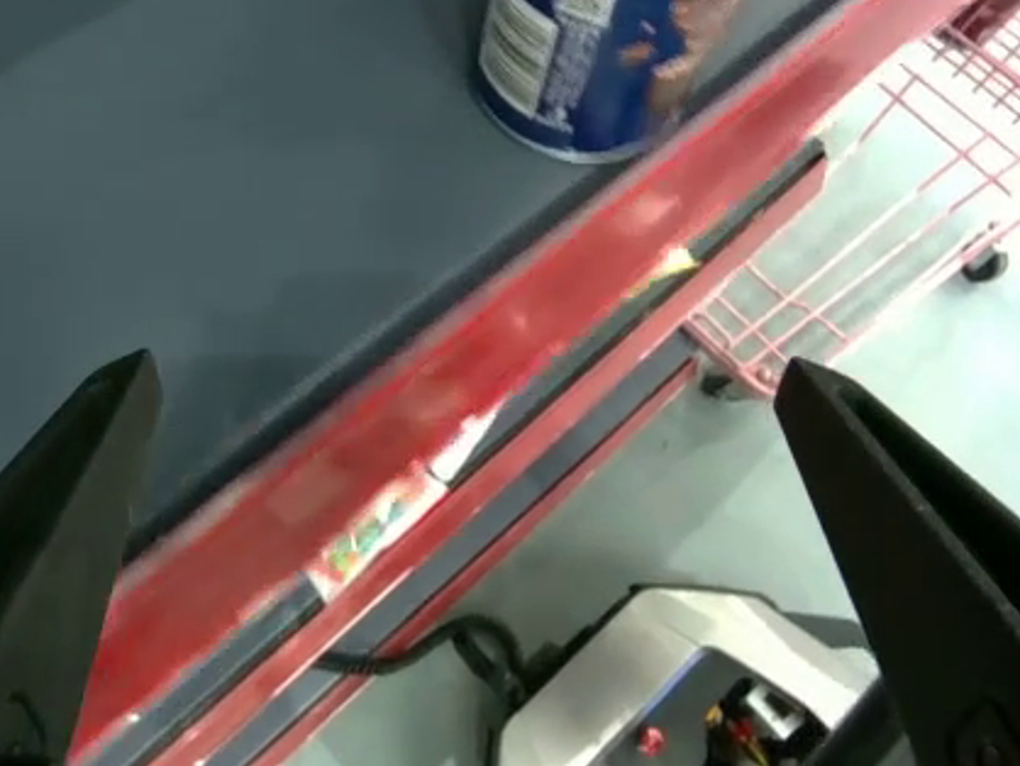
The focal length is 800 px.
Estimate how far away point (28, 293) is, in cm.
20.6
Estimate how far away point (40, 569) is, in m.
0.084
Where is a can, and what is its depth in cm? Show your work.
Position in the image: (601, 35)
Opposite edges: (479, 64), (696, 64)
Span in the image = 696 − 479 = 217 px
Physical span ≈ 5.7 cm
Distance = focal length × physical span / span in the image = 800 × 5.7 / 217 = 21.0 cm
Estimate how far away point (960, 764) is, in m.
0.087
